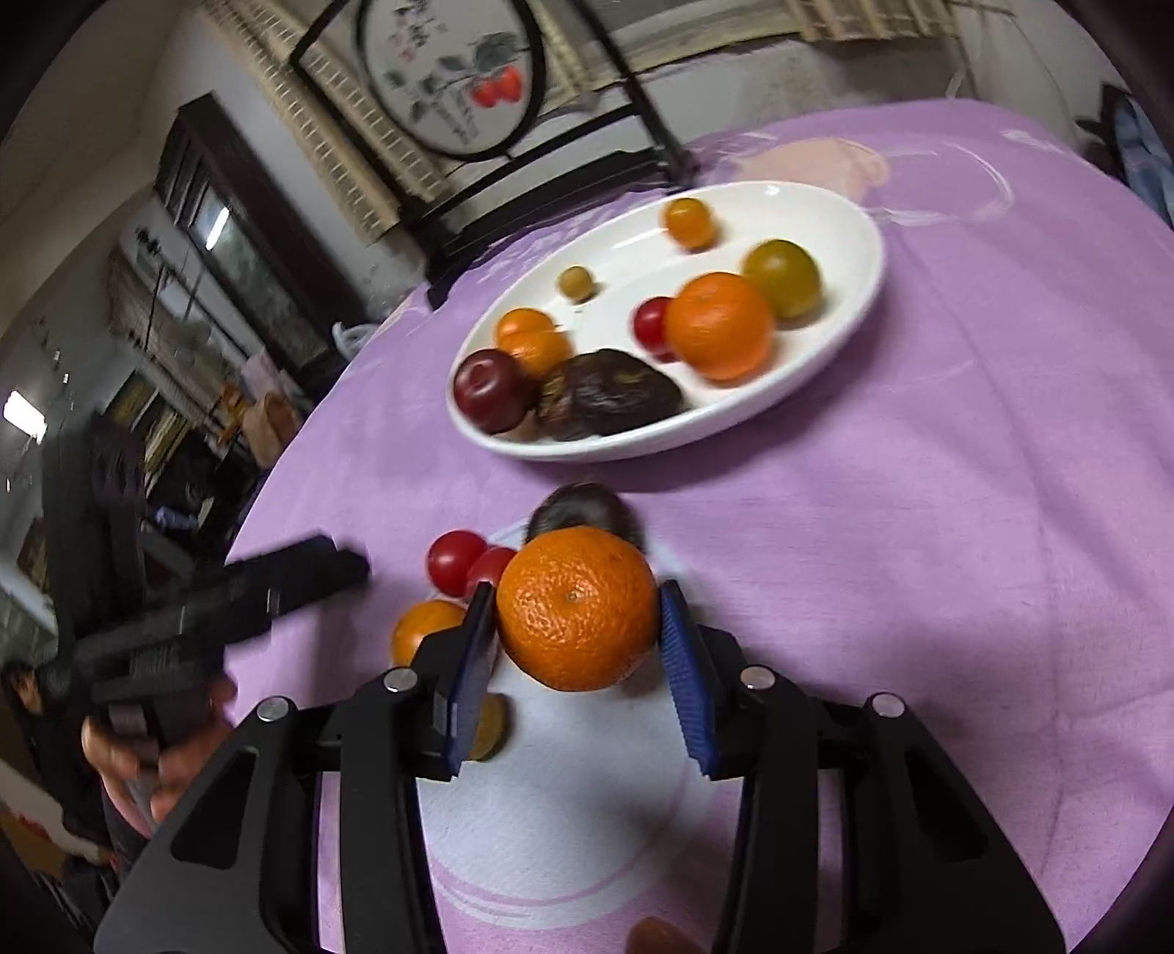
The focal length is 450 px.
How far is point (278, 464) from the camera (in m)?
0.461
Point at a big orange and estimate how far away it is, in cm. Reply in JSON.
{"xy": [577, 594], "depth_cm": 10.6}
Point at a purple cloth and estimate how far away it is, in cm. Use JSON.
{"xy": [947, 525], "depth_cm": 10.5}
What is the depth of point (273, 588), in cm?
11.9
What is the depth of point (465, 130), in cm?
40.7
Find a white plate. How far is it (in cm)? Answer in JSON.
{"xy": [633, 263], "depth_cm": 30.5}
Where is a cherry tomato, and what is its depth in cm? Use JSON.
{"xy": [454, 551], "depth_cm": 18.5}
